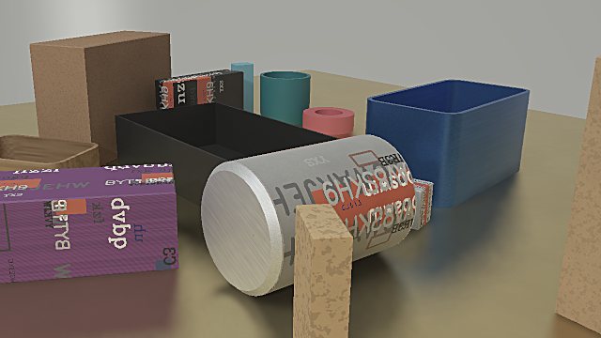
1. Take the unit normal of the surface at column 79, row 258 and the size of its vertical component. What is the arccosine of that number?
roughly 90°
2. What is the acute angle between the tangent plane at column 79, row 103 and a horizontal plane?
roughly 90°
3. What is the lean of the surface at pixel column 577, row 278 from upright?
roughly 0°
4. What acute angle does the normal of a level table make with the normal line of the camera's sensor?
roughly 73°
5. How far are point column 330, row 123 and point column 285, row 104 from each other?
roughly 65 millimetres
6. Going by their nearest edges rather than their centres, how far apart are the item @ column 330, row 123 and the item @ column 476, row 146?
roughly 113 millimetres
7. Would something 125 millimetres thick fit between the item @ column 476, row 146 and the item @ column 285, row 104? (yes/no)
yes
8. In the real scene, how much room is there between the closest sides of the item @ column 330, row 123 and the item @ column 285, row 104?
roughly 6 millimetres
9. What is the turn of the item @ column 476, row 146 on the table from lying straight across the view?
roughly 49°
